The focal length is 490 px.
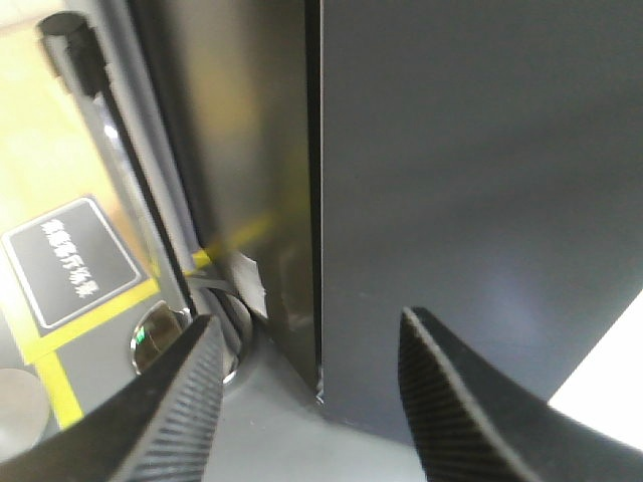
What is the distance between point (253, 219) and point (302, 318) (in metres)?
0.219

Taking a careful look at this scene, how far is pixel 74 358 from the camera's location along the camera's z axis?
130.5 centimetres

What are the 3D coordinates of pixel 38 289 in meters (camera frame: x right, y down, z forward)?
(-0.789, 0.207, 1.461)

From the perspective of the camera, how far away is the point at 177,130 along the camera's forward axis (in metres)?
1.074

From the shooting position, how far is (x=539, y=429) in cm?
6.9

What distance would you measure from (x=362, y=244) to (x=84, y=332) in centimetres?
99.4

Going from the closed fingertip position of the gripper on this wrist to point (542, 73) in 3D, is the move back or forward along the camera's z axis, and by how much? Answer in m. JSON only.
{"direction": "forward", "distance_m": 0.300}

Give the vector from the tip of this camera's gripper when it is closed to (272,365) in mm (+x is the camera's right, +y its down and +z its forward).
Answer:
(-94, 344, 1152)

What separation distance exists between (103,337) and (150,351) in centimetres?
16.9

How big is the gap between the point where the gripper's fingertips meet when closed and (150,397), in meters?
0.048

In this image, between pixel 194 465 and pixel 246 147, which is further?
pixel 246 147

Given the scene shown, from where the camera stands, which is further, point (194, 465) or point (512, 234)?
point (512, 234)

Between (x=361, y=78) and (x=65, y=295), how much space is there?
1261 millimetres

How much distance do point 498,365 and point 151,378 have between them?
2.520 feet

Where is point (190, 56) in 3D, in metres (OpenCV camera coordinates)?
(-0.193, -0.263, 0.809)

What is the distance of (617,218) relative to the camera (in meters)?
0.496

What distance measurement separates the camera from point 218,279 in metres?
1.445

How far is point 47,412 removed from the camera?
118.1 centimetres

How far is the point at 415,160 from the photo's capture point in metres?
0.547

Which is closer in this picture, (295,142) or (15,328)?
(295,142)

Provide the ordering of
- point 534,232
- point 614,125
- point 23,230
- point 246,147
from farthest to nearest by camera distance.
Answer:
point 23,230, point 246,147, point 534,232, point 614,125

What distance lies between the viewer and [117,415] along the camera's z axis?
75 mm

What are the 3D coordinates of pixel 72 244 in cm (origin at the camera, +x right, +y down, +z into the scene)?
(-74.5, 8.1, 157.6)

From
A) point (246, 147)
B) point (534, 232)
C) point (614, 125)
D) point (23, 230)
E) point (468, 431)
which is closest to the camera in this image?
point (468, 431)

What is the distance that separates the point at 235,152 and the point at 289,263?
216 millimetres

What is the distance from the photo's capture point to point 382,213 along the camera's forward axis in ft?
2.044

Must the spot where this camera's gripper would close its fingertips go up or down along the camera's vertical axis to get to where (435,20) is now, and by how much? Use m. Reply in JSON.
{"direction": "up", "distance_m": 0.199}
